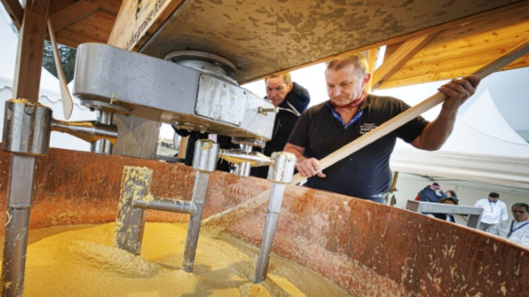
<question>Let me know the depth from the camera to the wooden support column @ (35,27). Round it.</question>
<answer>186 cm</answer>
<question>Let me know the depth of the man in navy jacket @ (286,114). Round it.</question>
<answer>227 cm</answer>
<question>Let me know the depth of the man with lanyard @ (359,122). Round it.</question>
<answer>158 cm</answer>
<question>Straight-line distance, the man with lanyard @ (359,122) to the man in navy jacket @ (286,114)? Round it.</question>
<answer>75 cm</answer>
